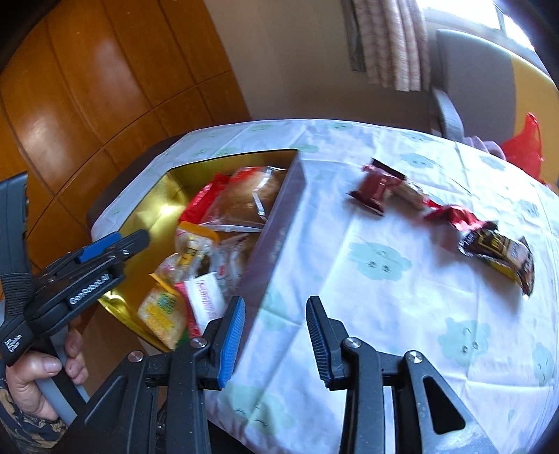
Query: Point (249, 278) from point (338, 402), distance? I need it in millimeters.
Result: 126
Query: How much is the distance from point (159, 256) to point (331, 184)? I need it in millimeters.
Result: 276
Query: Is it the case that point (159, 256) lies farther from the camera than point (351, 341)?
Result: yes
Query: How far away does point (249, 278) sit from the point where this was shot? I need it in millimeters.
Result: 168
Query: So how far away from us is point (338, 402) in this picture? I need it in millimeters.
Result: 129
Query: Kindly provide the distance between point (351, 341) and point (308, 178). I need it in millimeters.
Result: 266
